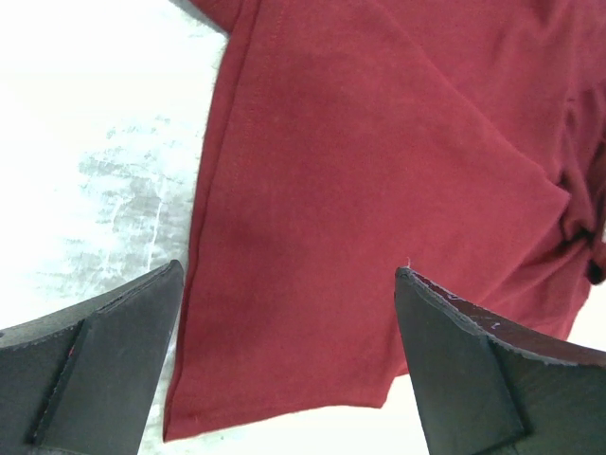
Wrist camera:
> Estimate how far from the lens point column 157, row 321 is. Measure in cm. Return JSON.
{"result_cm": 12.5}
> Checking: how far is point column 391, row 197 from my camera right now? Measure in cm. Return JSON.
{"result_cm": 29.1}
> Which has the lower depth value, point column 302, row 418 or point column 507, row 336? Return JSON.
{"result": "point column 507, row 336"}
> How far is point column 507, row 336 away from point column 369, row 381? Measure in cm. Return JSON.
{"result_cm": 27.9}
